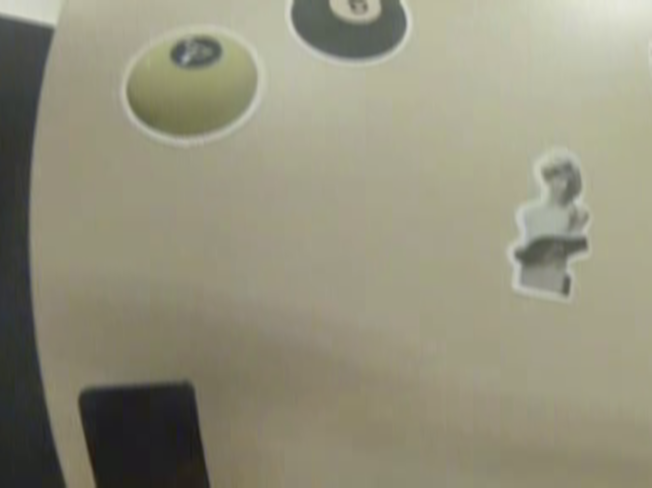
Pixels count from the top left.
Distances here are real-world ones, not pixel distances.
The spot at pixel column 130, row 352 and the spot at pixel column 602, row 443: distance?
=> ~19.7 centimetres
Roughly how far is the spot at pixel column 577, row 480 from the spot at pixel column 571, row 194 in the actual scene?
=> ~14.2 centimetres
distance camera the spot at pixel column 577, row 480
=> ~19.1 centimetres
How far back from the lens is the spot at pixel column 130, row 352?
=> ~16.4 centimetres
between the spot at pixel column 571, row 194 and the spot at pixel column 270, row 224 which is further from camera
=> the spot at pixel column 571, row 194
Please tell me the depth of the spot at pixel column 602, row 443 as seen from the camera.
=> ~19.6 centimetres
